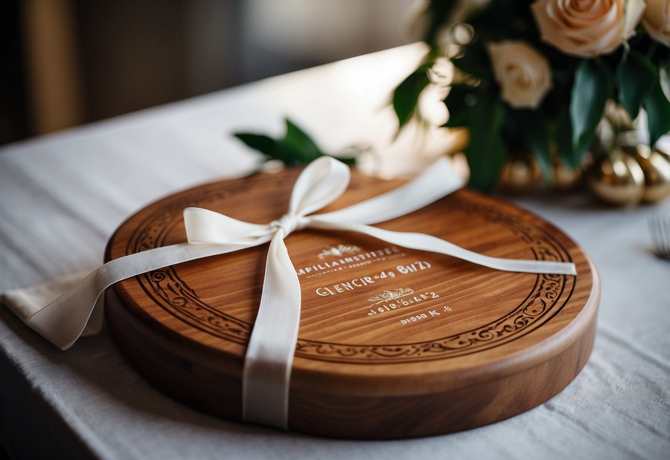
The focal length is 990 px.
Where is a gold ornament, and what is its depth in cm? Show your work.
Pixel: (617, 179)
Edge pixels: (598, 160), (640, 200)
Span in pixels = sqrt((640 - 598)^2 + (200 - 160)^2) = 58 px
True span ≈ 4.5 cm
Depth = focal length * true span / span in pixels = 990 * 4.5 / 58 = 76.8 cm
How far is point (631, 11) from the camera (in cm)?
67.0
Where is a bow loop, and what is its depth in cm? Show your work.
Pixel: (221, 228)
Edge pixels: (183, 223), (270, 235)
Span in pixels = sqrt((270 - 183)^2 + (235 - 223)^2) = 88 px
True span ≈ 5.6 cm
Depth = focal length * true span / span in pixels = 990 * 5.6 / 88 = 63.0 cm
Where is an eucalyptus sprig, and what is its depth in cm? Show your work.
Pixel: (289, 146)
Edge pixels: (233, 135), (354, 158)
Span in pixels = sqrt((354 - 233)^2 + (158 - 135)^2) = 123 px
True span ≈ 9.6 cm
Depth = focal length * true span / span in pixels = 990 * 9.6 / 123 = 77.3 cm
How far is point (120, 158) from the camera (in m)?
0.875
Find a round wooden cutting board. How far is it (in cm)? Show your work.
Pixel: (364, 314)
Edge pixels: (109, 300), (595, 327)
Span in pixels = sqrt((595 - 109)^2 + (327 - 300)^2) = 487 px
True span ≈ 28.3 cm
Depth = focal length * true span / span in pixels = 990 * 28.3 / 487 = 57.5 cm
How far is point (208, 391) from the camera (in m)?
0.545
